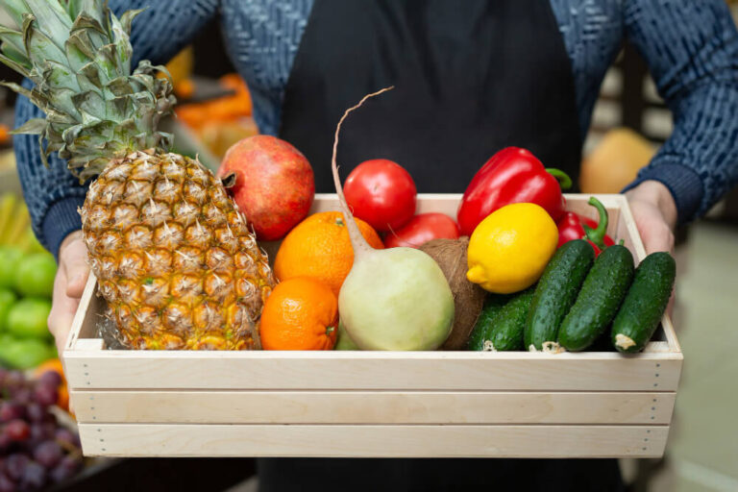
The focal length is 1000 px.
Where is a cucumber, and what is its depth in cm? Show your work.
Position in the image: (556, 292)
Endpoints: (528, 349), (582, 239)
Apparent size = √((582 - 528)² + (349 - 239)²) = 123 px
True size ≈ 9.3 cm
Depth = focal length × true size / apparent size = 1000 × 9.3 / 123 = 75.6 cm
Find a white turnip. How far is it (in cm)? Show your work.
Position in the image: (391, 289)
Endpoints: (335, 130), (414, 349)
Apparent size = √((414 - 335)² + (349 - 130)²) = 233 px
True size ≈ 17.4 cm
Depth = focal length × true size / apparent size = 1000 × 17.4 / 233 = 74.7 cm
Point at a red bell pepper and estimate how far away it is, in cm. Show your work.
Position in the image: (511, 187)
Endpoints: (461, 201), (564, 173)
Apparent size = √((564 - 461)² + (201 - 173)²) = 107 px
True size ≈ 9.3 cm
Depth = focal length × true size / apparent size = 1000 × 9.3 / 107 = 86.9 cm
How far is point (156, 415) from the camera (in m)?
0.768
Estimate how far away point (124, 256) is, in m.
0.782
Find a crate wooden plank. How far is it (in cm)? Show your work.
Position in the image: (379, 370)
Endpoints: (66, 365), (676, 375)
Apparent size = √((676 - 66)² + (375 - 365)²) = 610 px
True size ≈ 45.3 cm
Depth = focal length × true size / apparent size = 1000 × 45.3 / 610 = 74.3 cm
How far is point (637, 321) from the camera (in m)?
0.724
